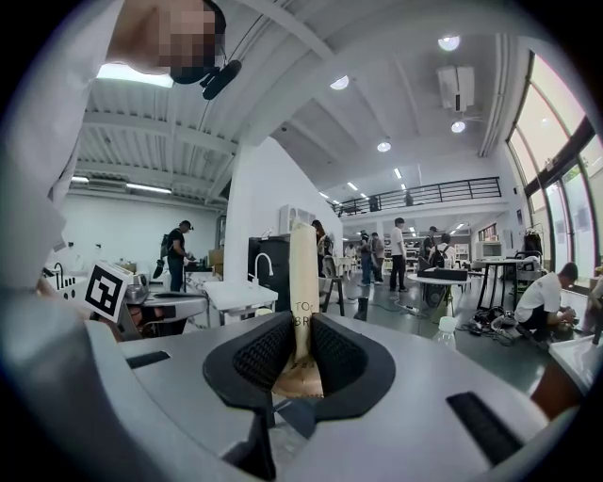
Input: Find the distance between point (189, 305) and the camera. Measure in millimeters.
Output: 177
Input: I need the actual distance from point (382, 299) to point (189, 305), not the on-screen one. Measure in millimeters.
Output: 2858
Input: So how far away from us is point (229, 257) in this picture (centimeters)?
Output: 152.7
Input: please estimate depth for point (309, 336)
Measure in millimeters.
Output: 99
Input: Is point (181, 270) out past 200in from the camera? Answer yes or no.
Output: no
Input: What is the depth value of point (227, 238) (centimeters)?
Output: 157.1
